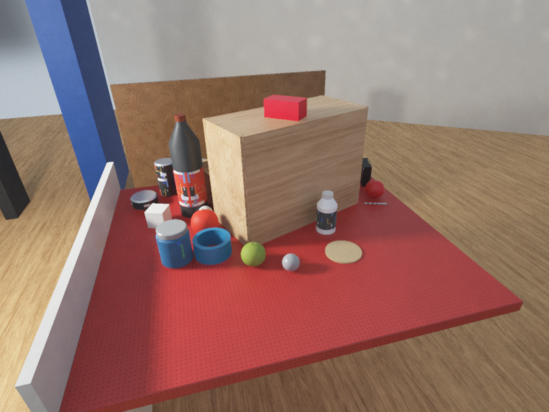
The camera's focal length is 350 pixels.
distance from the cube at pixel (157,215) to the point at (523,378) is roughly 147 cm
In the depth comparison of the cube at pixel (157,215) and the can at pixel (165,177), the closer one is the cube.
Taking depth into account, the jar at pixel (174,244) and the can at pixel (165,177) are 41 cm apart.
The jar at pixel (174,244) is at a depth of 83 cm.
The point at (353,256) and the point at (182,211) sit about 54 cm from each other.
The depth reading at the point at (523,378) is 132 cm.
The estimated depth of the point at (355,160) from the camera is 105 cm.
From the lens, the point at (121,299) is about 78 cm away.
